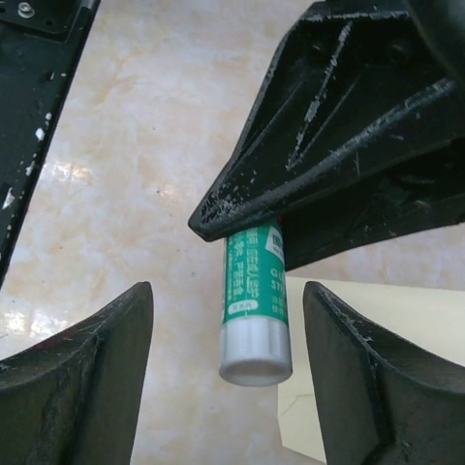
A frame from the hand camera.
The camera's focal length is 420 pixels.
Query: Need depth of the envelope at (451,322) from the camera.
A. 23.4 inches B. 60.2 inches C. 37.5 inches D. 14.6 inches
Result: D. 14.6 inches
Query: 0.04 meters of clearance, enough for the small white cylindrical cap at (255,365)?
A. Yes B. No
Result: A. Yes
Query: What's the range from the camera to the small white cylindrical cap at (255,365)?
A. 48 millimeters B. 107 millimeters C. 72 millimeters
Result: B. 107 millimeters
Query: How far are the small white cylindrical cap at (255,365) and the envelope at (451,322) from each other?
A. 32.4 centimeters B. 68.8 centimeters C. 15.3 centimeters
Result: A. 32.4 centimeters
